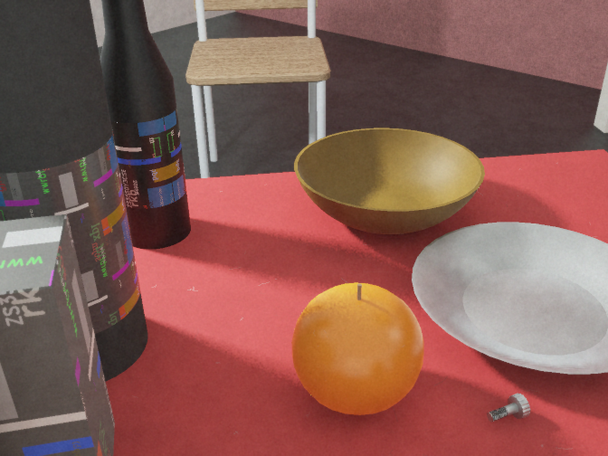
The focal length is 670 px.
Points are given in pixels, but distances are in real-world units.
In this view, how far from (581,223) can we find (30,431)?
481 mm

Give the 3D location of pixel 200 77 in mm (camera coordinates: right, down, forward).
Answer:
(-309, -449, 1985)

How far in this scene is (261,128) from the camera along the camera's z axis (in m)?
2.83

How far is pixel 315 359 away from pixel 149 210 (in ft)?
0.78

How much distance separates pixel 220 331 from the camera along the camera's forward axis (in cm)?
47.5

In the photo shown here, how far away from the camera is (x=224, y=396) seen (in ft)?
1.38

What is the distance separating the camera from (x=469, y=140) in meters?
2.68

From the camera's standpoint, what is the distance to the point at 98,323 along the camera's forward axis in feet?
1.35

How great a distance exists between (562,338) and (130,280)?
29.3 centimetres

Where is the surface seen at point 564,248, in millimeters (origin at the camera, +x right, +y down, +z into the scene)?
(208, 16, 533)

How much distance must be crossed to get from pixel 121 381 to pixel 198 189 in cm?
26.7

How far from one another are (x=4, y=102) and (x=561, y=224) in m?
0.47

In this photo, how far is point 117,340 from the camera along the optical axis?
1.402 feet

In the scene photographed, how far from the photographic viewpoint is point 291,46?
2240mm

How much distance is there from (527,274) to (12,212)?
37.4cm

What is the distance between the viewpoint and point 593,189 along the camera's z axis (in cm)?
65.0

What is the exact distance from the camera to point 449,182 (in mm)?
624

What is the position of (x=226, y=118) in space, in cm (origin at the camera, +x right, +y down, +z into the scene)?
(-33.9, -47.8, 291.8)
